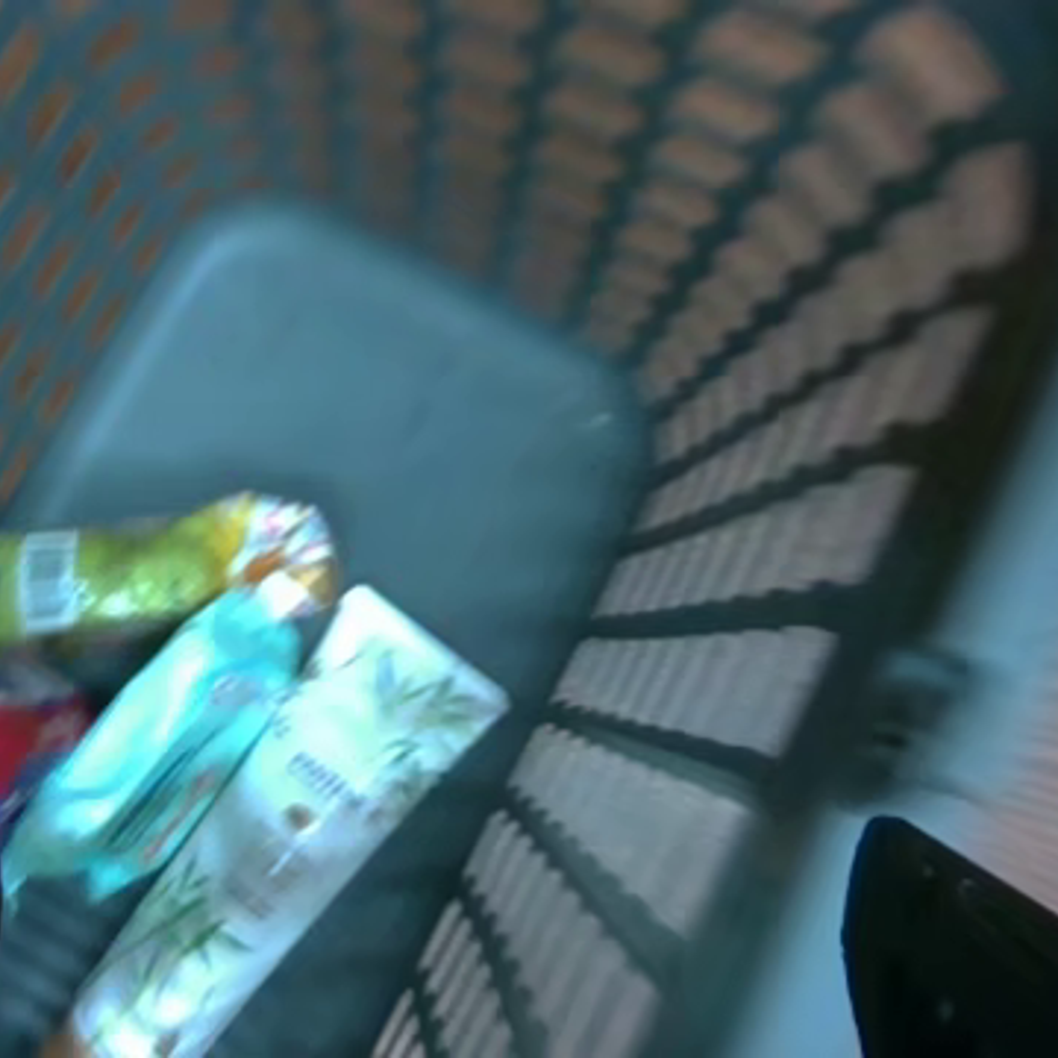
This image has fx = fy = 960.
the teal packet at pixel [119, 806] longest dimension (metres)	0.116
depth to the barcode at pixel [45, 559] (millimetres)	348
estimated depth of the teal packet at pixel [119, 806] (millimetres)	322
